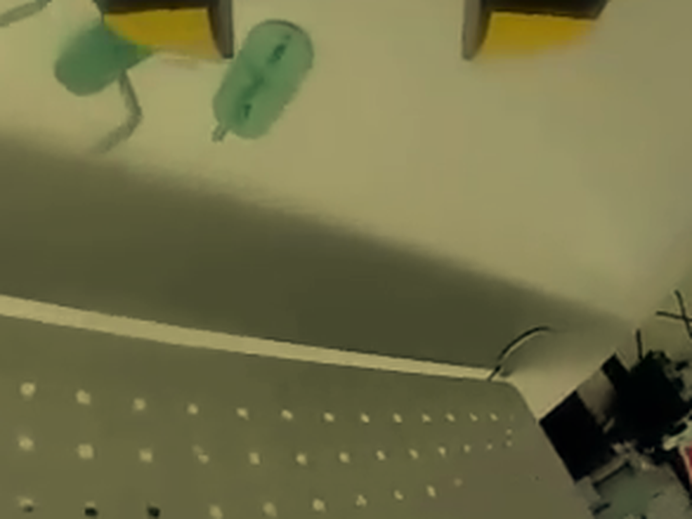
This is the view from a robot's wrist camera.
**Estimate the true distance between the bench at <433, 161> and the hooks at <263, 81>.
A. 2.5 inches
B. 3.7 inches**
B.

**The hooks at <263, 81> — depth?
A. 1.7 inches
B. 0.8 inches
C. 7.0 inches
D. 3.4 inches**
C.

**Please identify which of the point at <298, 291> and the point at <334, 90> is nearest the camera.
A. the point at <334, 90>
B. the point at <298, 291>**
A.

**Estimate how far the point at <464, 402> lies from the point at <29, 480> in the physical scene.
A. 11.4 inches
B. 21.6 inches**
A.

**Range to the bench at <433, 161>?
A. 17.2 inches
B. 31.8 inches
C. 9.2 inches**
C.

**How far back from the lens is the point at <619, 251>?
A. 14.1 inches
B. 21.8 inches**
A.

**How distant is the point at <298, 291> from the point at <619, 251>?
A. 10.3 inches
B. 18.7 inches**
A.

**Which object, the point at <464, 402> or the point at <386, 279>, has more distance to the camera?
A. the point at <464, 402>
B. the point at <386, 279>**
A.

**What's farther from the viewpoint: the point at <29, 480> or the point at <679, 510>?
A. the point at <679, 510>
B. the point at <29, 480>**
A.

